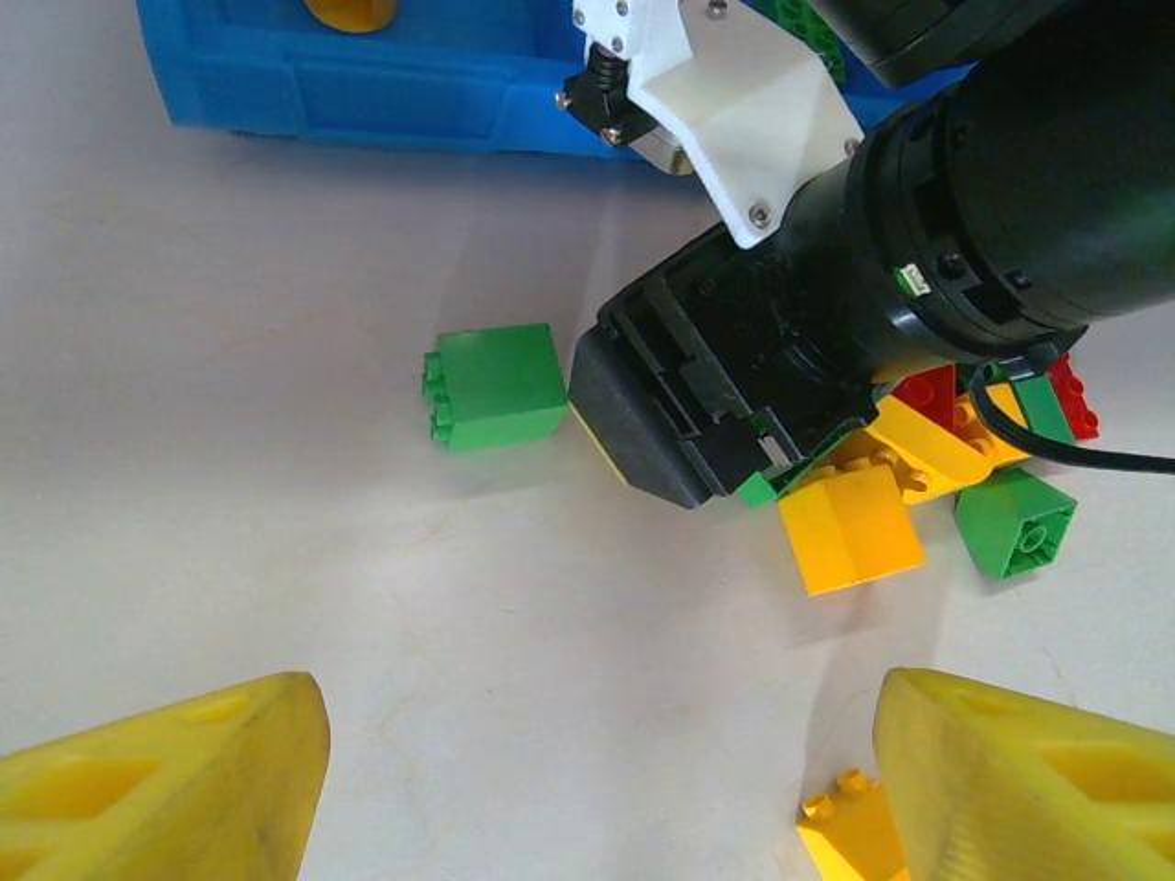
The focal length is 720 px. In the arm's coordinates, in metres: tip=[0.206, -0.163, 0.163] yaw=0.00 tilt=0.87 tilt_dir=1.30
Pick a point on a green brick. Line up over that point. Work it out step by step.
Green brick: pixel (496, 386)
Going straight down, the gripper lands at: (459, 719)
Error right in the image ≈ 0.002 m
Error up in the image ≈ 0.101 m
Image right, in the arm's axes = (cos(yaw), sin(yaw)) = (cos(0.00), sin(0.00)) = (1.000, 0.000)
Image up, in the arm's axes = (-sin(yaw), cos(yaw)) = (0.000, 1.000)
Move = error right × image right + error up × image up = 0.002 × (1.000, 0.000) + 0.101 × (0.000, 1.000) = (0.002, 0.101) m
Goal = tip + move = (0.206, -0.163) + (0.002, 0.101) = (0.208, -0.062) m
Distance to move = √(0.002² + 0.101²) = 0.101 m
Lined up already (within 0.02 m)? 0.101 ≥ 0.02, so no
